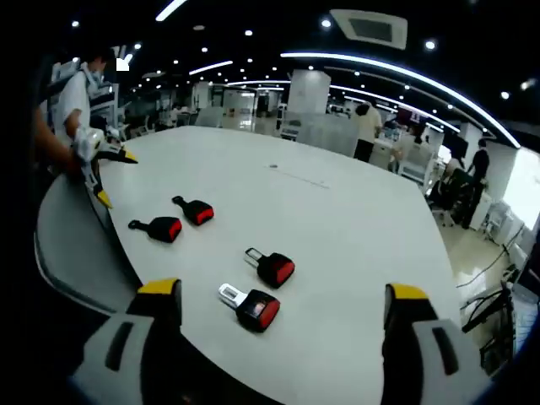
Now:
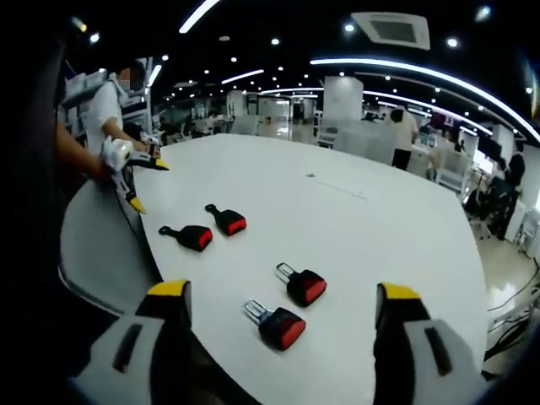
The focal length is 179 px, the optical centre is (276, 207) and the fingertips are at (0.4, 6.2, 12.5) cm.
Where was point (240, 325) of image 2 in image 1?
[216, 310]
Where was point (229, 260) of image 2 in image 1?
[199, 249]
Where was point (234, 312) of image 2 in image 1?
[208, 298]
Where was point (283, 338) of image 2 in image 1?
[260, 320]
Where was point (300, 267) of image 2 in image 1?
[268, 251]
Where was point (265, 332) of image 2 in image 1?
[242, 315]
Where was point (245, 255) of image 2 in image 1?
[215, 242]
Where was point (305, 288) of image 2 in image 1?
[274, 270]
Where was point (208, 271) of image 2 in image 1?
[181, 261]
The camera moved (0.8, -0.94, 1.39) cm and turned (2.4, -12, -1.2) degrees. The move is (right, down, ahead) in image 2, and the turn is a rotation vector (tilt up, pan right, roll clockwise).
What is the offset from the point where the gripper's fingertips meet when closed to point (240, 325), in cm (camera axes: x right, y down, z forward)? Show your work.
Same point in image 1: (216, 310)
Lens distortion: too large to triangulate
Estimated depth ≈ 20.9 cm
Right of the camera ≈ -5.0 cm
Down from the camera ≈ 16.7 cm
From the fingertips = (right, down, depth) - fingertips = (-5.0, 16.7, 20.9) - (0.4, 6.2, 12.5) = (-5.4, 10.5, 8.4) cm
Between the fingers? no
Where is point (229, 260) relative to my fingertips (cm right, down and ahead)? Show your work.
Same point in image 1: (199, 249)
Lens distortion: too large to triangulate
Estimated depth ≈ 31.9 cm
Right of the camera ≈ -8.9 cm
Down from the camera ≈ 10.0 cm
From the fingertips = (right, down, depth) - fingertips = (-8.9, 10.0, 31.9) - (0.4, 6.2, 12.5) = (-9.3, 3.8, 19.4) cm
Between the fingers? no
